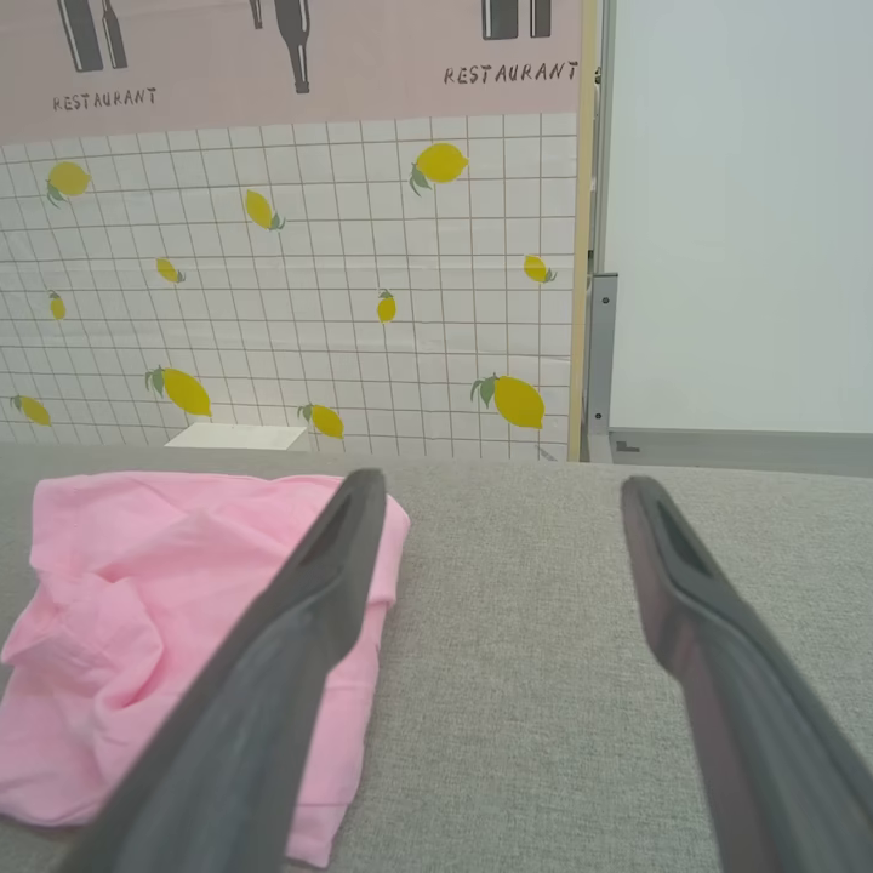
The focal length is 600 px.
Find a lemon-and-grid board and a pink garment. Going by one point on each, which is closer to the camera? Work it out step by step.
Lemon-and-grid board: at (283, 274), depth ≈ 92.7 cm
Pink garment: at (165, 547), depth ≈ 26.5 cm
Compare the depths: 26.5 < 92.7
Closer to the camera: pink garment
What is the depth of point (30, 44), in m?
0.829
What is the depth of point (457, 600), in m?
0.314
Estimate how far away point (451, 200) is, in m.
0.840
